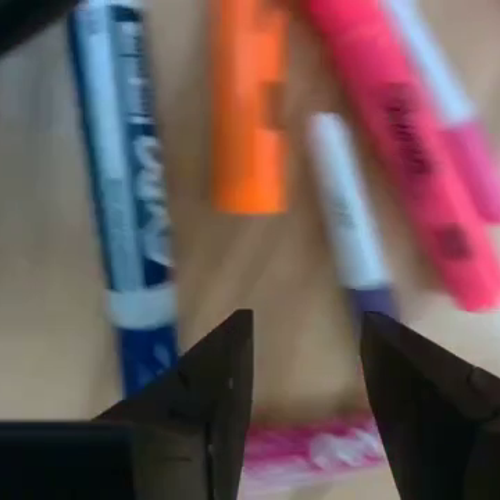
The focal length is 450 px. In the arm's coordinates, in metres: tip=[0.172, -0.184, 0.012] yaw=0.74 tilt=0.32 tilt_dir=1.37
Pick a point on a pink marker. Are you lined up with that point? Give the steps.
Pink marker: pixel (309, 447)
Where the gripper would land: (280, 303)
Error right in the picture ≈ 0.005 m
Error up in the picture ≈ -0.042 m
Picture right, in the arm's axes = (cos(yaw), sin(yaw)) = (cos(0.74), sin(0.74)) = (0.738, 0.674)
Picture up, in the arm's axes = (-sin(yaw), cos(yaw)) = (-0.674, 0.738)
Move = error right * picture right + error up * picture up = 0.005 * (0.738, 0.674) + (-0.042) * (-0.674, 0.738) = (0.032, -0.028) m
Target = tip + move = (0.172, -0.184) + (0.032, -0.028) = (0.204, -0.212) m
Distance to move = sqrt(0.032^2 + (-0.028)^2) = 0.043 m
Lined up (within 0.02 m)? 0.043 >= 0.02, so no
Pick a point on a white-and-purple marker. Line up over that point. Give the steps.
White-and-purple marker: pixel (343, 224)
Where the gripper would land: (280, 303)
Error right in the picture ≈ 0.016 m
Error up in the picture ≈ 0.025 m
Picture right, in the arm's axes = (cos(yaw), sin(yaw)) = (cos(0.74), sin(0.74)) = (0.738, 0.674)
Picture up, in the arm's axes = (-sin(yaw), cos(yaw)) = (-0.674, 0.738)
Move = error right * picture right + error up * picture up = 0.016 * (0.738, 0.674) + 0.025 * (-0.674, 0.738) = (-0.005, 0.029) m
Target = tip + move = (0.172, -0.184) + (-0.005, 0.029) = (0.167, -0.155) m
Distance to move = sqrt((-0.005)^2 + 0.029^2) = 0.029 m
Lined up before the move (within 0.02 m)? 0.029 >= 0.02, so no
